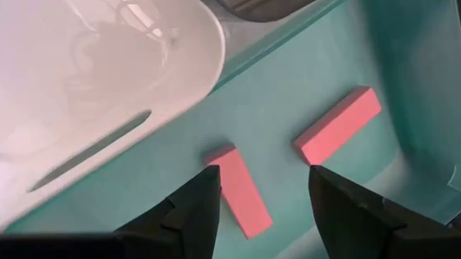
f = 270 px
how far left right up down to get on the white tray located at column 100, row 56
A: right: 9.0 cm, up: 4.4 cm
B: left: 9.0 cm, down: 4.4 cm
C: left: 9.0 cm, up: 4.4 cm
D: right: 9.0 cm, down: 4.4 cm
C
my fingertips and the teal tray located at column 382, row 43: how far apart?
A: 16.3 cm
B: 7.8 cm
A
In which lateral direction, left or right, does the pink block located at column 353, row 112 sit relative to the gripper?
A: left
B: right
B
if the hand moves 10 cm straight ahead, does it still fall short of the white tray located at column 100, row 56
A: No
B: Yes
A
How much reach is still needed along the approach axis to get level with the pink block located at column 353, row 112?
A: 4.8 cm
B: 10.4 cm
C: 22.5 cm
D: 48.9 cm
B
